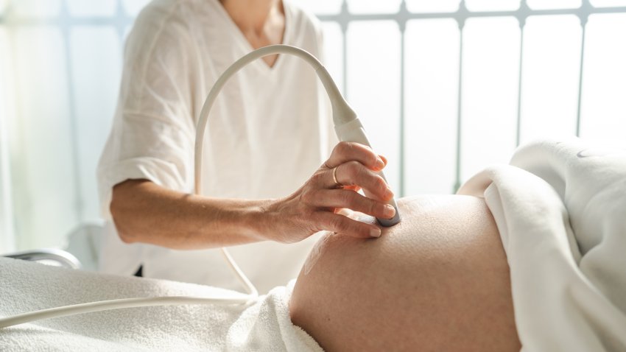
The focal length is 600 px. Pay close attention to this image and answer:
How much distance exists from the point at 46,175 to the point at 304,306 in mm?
1678

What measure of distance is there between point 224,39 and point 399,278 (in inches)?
30.8

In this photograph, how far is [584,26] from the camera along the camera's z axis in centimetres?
157

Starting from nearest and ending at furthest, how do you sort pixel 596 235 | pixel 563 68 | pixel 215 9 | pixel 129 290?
1. pixel 596 235
2. pixel 129 290
3. pixel 215 9
4. pixel 563 68

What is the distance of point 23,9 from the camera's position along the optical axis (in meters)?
2.03

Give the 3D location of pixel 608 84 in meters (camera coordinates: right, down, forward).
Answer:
(0.81, -0.25, 1.65)

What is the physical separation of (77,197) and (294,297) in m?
1.56

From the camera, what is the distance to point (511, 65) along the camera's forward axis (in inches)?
68.2

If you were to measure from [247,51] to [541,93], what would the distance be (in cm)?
87

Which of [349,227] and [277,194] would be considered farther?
[277,194]

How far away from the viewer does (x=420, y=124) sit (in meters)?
1.85

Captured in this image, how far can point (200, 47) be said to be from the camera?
4.17 feet

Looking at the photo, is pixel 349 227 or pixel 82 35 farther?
pixel 82 35

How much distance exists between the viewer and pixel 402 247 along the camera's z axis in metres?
0.73

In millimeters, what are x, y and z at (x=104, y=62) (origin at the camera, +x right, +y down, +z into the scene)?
(-703, -384, 2033)

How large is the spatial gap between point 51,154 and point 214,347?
1584 mm

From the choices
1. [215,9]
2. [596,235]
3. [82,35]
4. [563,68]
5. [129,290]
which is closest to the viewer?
[596,235]

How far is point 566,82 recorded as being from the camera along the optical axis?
168 centimetres

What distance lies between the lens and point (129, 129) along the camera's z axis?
1.11 m

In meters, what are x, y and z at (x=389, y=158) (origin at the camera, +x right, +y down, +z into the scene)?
(0.24, -0.05, 1.90)

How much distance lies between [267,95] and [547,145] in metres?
0.71

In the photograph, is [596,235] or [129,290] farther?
[129,290]

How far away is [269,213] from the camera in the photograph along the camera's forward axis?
2.92 ft
